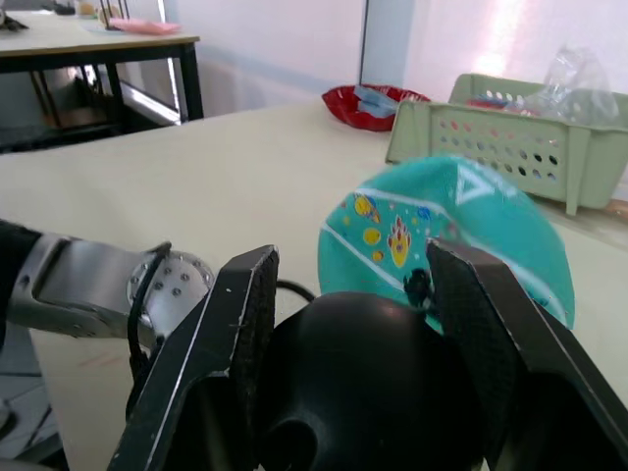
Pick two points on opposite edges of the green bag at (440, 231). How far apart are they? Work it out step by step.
Actual size ≈ 15.5 cm
Opposite edges: (329, 216), (563, 249)
Size in pixels = √((563 − 329)² + (249 − 216)²) = 236 px
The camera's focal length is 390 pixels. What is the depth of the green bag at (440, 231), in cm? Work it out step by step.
Depth = focal length × actual size ÷ size in pixels = 390 × 15.5 ÷ 236 = 25.6 cm
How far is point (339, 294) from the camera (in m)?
0.088
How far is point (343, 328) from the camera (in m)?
0.077
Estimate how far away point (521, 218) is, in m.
0.228
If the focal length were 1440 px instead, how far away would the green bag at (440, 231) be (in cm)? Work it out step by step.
Depth = focal length × actual size ÷ size in pixels = 1440 × 15.5 ÷ 236 = 94.6 cm
